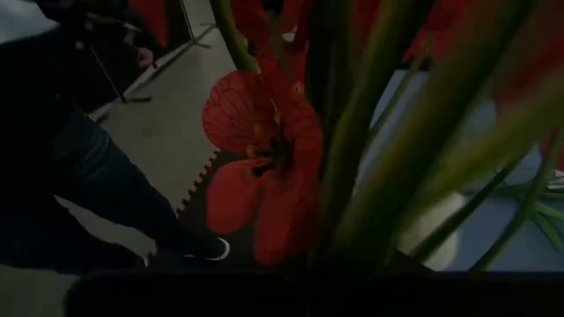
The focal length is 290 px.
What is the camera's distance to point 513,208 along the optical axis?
0.450 m

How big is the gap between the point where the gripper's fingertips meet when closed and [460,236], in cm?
41.7

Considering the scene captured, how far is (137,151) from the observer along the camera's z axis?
1.838 meters

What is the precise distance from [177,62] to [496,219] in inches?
110.46

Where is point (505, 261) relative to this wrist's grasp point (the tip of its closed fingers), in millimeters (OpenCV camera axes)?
(297, 122, 286)

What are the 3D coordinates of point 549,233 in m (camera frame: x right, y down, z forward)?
(0.385, 0.107, 0.413)

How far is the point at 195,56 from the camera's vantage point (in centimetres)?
275.1

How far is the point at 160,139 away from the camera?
1.902 metres

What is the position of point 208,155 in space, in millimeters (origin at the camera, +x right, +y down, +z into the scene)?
(-466, -31, 1761)

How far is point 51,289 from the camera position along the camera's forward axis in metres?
1.245

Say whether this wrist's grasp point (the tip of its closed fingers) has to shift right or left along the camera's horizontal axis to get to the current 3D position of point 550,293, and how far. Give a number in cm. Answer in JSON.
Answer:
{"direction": "right", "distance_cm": 2.2}

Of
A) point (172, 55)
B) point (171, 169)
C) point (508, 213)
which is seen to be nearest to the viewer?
point (508, 213)

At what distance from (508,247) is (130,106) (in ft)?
7.967

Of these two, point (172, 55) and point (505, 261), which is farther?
point (172, 55)

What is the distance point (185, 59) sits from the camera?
2.722 metres

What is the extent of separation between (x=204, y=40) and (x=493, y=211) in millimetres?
3102

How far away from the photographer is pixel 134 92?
2.371m

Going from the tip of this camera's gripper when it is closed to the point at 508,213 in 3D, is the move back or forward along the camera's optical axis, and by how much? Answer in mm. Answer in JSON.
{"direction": "forward", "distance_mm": 335}

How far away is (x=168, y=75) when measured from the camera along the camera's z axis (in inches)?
99.13

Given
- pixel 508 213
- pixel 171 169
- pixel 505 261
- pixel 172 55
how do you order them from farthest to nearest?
pixel 172 55
pixel 171 169
pixel 508 213
pixel 505 261

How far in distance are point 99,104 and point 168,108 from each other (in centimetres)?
56.9

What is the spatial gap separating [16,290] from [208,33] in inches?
108.46

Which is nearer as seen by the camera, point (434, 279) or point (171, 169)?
point (434, 279)

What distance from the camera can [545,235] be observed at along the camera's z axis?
41.5 cm

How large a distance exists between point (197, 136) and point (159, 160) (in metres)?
0.282

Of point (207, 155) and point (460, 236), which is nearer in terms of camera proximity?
point (460, 236)

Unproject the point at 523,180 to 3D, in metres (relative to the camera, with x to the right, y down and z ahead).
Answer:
(0.399, 0.034, 0.474)
